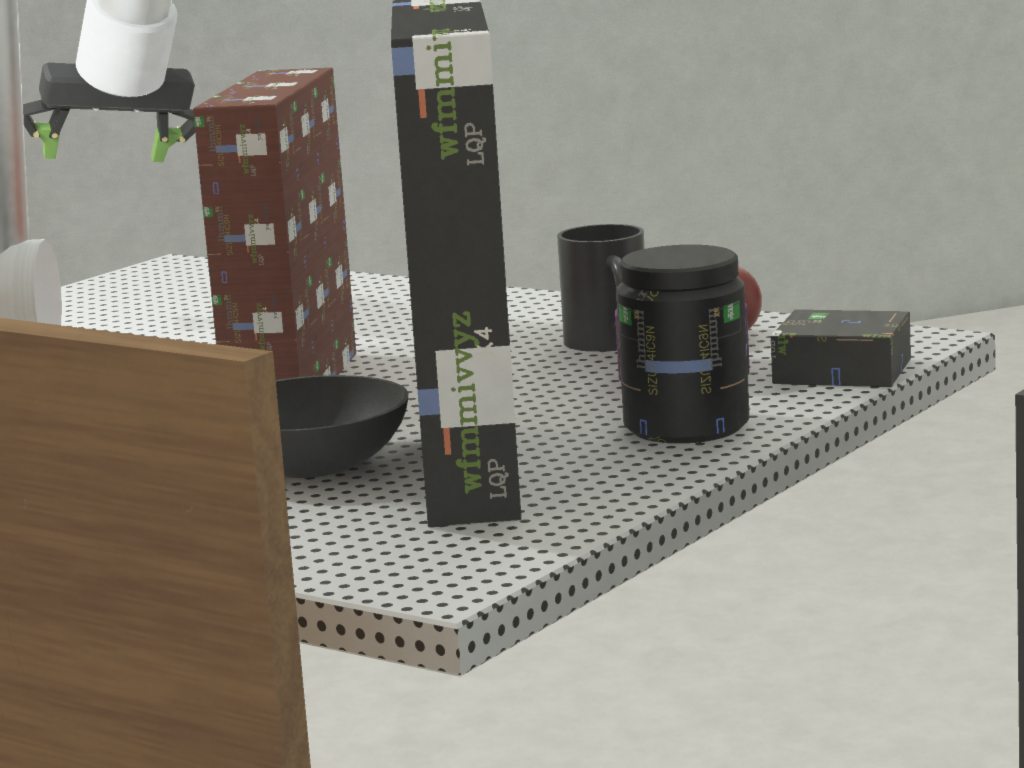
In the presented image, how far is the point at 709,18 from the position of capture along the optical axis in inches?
207.31

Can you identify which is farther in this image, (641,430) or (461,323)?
(641,430)

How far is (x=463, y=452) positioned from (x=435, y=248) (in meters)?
0.123

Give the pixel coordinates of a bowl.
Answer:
(335, 408)

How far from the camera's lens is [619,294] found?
159.4 centimetres

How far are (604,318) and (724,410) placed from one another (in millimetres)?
259

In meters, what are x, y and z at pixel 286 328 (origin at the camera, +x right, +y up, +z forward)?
(-0.155, 0.038, 1.696)

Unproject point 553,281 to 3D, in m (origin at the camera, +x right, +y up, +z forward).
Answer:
(0.089, 0.219, 5.285)

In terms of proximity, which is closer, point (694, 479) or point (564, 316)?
point (694, 479)

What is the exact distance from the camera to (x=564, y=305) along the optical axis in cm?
184.9

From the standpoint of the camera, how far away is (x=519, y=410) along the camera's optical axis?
1.696 m

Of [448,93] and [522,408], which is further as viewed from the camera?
[522,408]

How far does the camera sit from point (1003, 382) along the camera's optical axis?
16.614 feet

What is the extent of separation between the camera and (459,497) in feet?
4.779

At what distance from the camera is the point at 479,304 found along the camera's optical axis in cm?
142.7

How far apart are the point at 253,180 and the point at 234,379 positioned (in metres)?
0.558

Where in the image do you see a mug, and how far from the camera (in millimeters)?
(593,282), 1825 millimeters

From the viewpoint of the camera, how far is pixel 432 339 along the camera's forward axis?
56.35 inches
